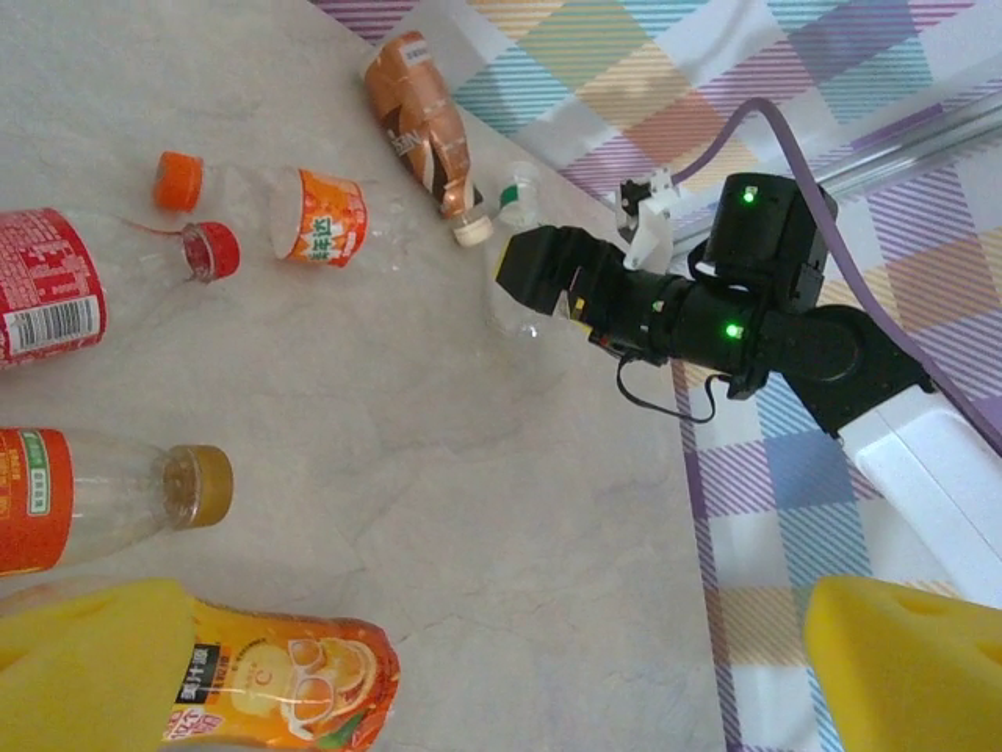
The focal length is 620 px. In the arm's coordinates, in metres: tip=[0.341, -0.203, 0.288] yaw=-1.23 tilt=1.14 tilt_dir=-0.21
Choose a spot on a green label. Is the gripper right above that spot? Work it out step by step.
Green label: pixel (39, 489)
Where the gripper would land: (12, 645)
Error right in the picture ≈ -0.020 m (measured parallel to the ground, though from here the point appears right of the landing spot)
Error up in the picture ≈ 0.052 m
Picture right, in the arm's axes = (cos(yaw), sin(yaw)) = (cos(-1.23), sin(-1.23)) = (0.334, -0.942)
Picture up, in the arm's axes = (-sin(yaw), cos(yaw)) = (0.942, 0.334)
Move = error right × picture right + error up × picture up = -0.020 × (0.334, -0.942) + 0.052 × (0.942, 0.334) = (0.042, 0.036) m
Target = tip + move = (0.341, -0.203) + (0.042, 0.036) = (0.383, -0.167) m
Distance to move = √(0.042² + 0.036²) = 0.055 m
Lined up (within 0.02 m)? 0.055 ≥ 0.02, so no
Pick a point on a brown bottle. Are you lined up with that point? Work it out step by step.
Brown bottle: pixel (415, 110)
Where the gripper would land: (12, 645)
Error right in the picture ≈ 0.139 m
Error up in the picture ≈ 0.372 m
Picture right, in the arm's axes = (cos(yaw), sin(yaw)) = (cos(-1.23), sin(-1.23)) = (0.334, -0.942)
Picture up, in the arm's axes = (-sin(yaw), cos(yaw)) = (0.942, 0.334)
Move = error right × picture right + error up × picture up = 0.139 × (0.334, -0.942) + 0.372 × (0.942, 0.334) = (0.397, -0.007) m
Target = tip + move = (0.341, -0.203) + (0.397, -0.007) = (0.738, -0.210) m
Distance to move = √(0.397² + (-0.007)²) = 0.397 m
Lined up (within 0.02 m)? 0.397 ≥ 0.02, so no
